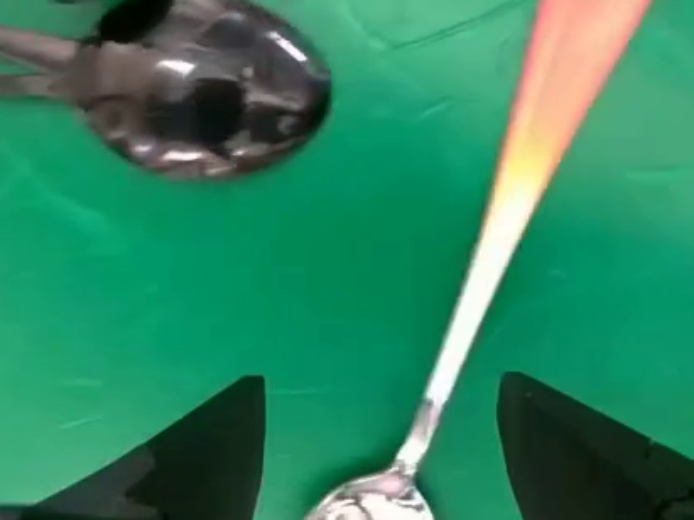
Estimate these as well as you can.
I need to point straight at the spoon handle located at 26,48. How much left/right, how much up/down, in cm? Just the number. Use signs: + is left and down.
[8.2, -6.8]

How deep is the spoon handle located at 26,48 relative to the fingertips, in the gripper's pointing direction, in cm? Just the number.
4.6

